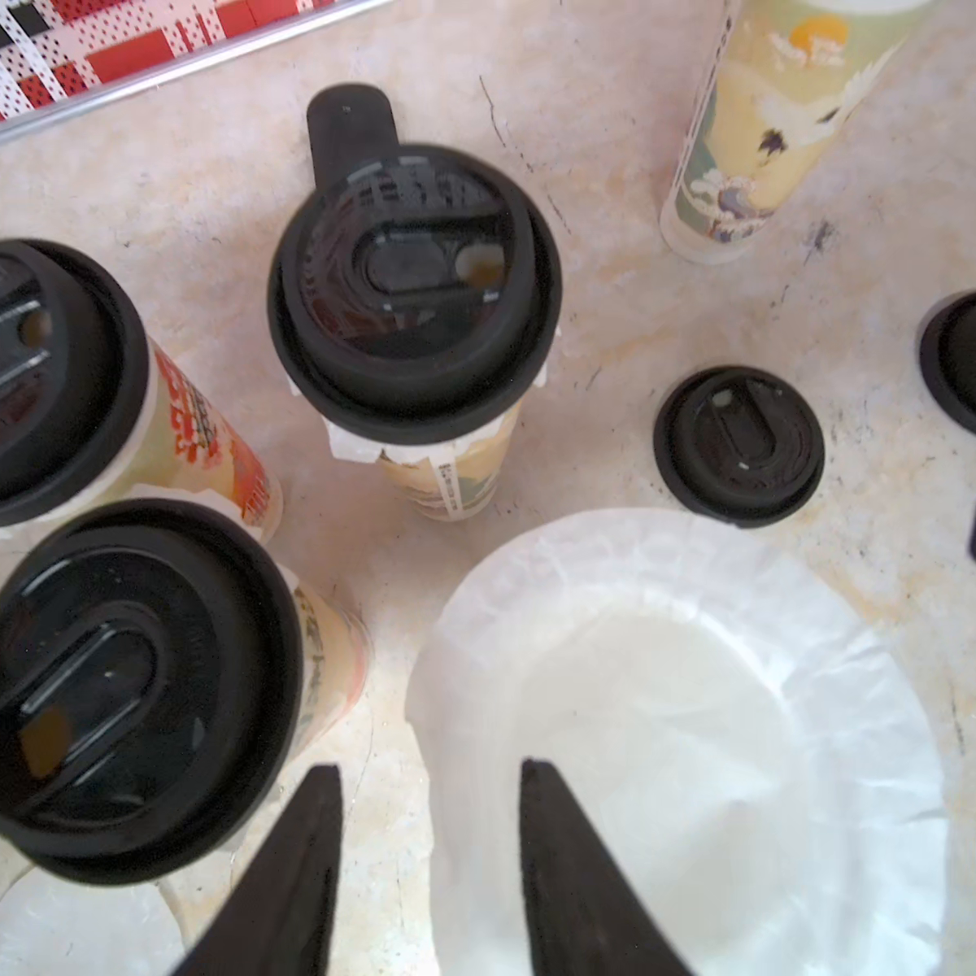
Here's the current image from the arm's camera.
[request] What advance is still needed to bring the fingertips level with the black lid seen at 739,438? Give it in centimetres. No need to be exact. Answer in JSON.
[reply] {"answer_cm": 22}
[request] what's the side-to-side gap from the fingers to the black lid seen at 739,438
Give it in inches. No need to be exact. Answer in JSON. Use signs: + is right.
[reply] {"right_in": 7}
